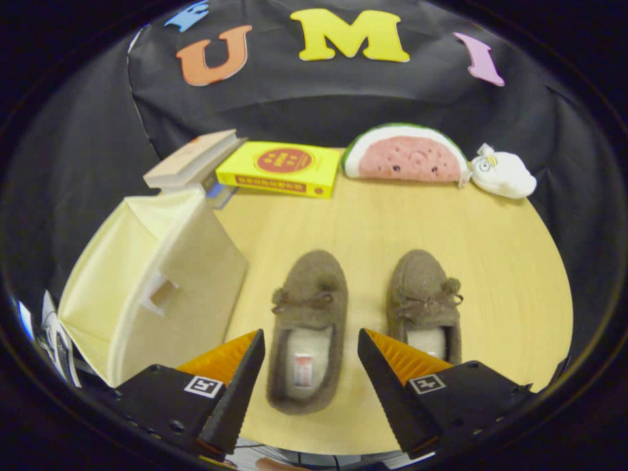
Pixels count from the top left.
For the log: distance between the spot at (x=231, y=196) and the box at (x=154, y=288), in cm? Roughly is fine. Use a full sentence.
Measured point to point, the spot at (x=231, y=196) and the box at (x=154, y=288) are 37cm apart.
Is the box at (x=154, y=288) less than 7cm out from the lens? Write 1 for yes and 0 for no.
0
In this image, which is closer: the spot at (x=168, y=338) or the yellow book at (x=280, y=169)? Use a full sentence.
In this photo, of the spot at (x=168, y=338) and the yellow book at (x=280, y=169), the one closer to the camera is the spot at (x=168, y=338).
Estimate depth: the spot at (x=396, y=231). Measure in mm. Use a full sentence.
The spot at (x=396, y=231) has a depth from the camera of 363mm.
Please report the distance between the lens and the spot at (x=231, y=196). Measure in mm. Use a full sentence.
In camera coordinates, the spot at (x=231, y=196) has a depth of 474mm.
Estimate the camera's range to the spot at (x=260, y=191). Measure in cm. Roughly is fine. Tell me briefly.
Measured from the camera, the spot at (x=260, y=191) is 48cm away.
